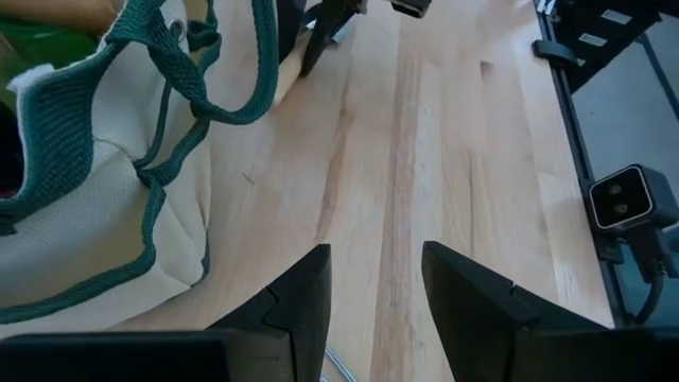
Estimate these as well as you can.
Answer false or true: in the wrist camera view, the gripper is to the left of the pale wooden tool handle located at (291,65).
False
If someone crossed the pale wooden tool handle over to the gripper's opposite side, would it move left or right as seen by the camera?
Right
